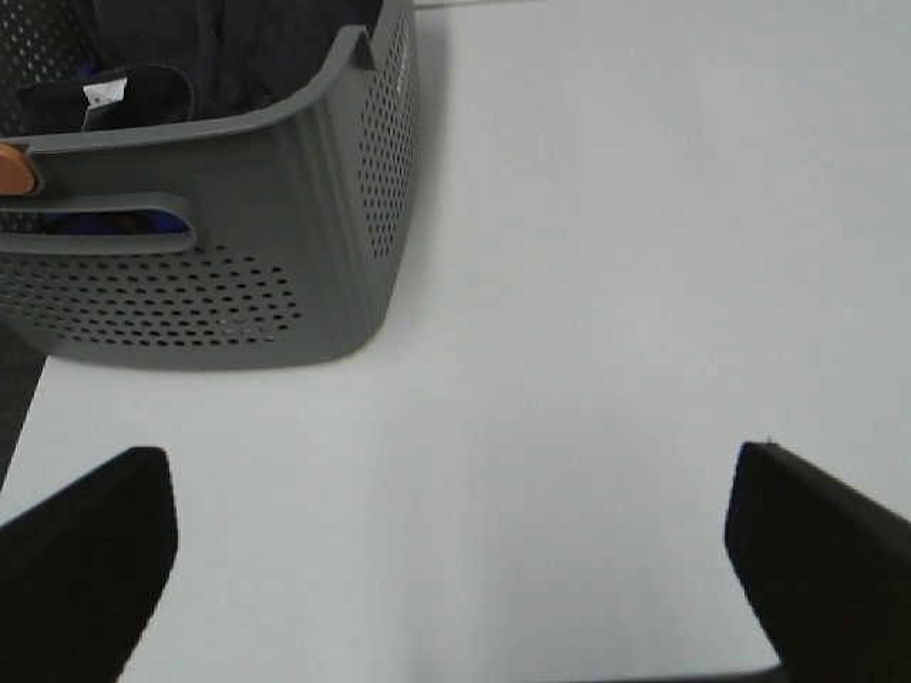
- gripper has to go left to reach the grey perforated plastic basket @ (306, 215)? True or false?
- true
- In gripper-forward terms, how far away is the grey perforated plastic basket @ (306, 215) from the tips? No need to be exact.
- about 22cm
